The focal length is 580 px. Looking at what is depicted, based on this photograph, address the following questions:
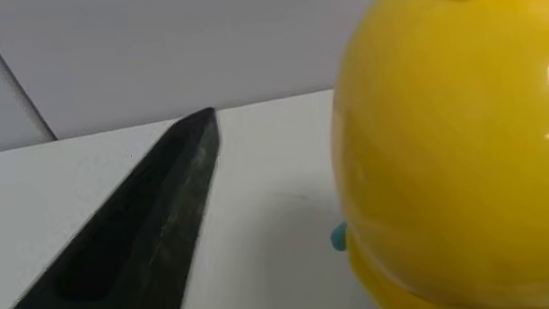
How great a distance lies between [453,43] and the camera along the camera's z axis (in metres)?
0.066

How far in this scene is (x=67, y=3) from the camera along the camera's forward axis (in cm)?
21.6

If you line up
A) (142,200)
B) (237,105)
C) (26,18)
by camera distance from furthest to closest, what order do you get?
1. (237,105)
2. (26,18)
3. (142,200)

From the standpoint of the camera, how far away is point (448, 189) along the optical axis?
66 mm

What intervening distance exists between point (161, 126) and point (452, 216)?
0.659ft

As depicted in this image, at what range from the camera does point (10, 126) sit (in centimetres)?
25.5

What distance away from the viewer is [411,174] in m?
0.069

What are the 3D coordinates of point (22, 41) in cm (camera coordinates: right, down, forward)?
(-9.2, -4.2, 22.7)

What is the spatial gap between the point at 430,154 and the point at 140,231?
0.044 m

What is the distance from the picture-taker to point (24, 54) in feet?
0.756

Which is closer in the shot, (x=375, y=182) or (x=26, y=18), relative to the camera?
(x=375, y=182)

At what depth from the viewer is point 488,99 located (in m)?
0.063

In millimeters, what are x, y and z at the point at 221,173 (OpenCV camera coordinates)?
(-20, 7, 230)

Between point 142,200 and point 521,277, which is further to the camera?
point 142,200

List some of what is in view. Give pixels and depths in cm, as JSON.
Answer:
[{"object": "off-centre duck toy", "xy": [514, 153], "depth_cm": 6.2}]

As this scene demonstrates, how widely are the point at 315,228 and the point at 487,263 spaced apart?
136 mm

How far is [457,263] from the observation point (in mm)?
70
